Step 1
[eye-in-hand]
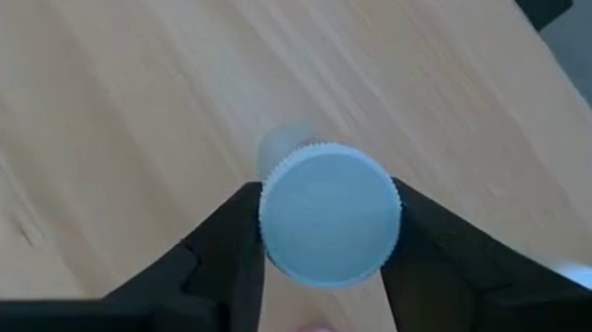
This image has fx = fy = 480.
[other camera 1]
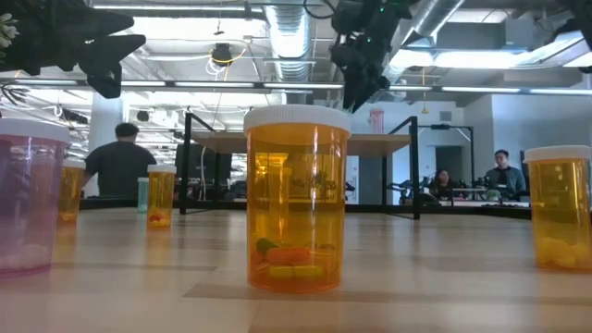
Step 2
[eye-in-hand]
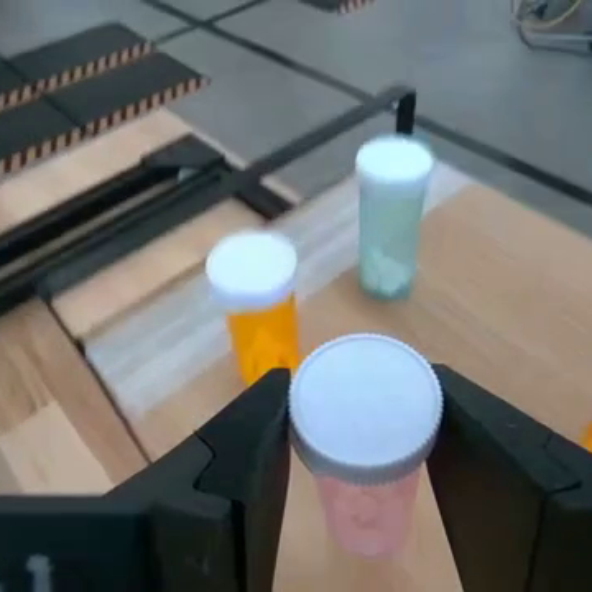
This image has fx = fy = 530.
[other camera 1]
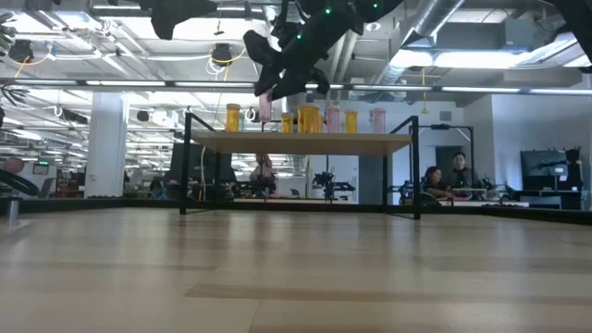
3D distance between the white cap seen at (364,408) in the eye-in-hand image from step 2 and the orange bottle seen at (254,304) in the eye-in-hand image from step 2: 7 cm
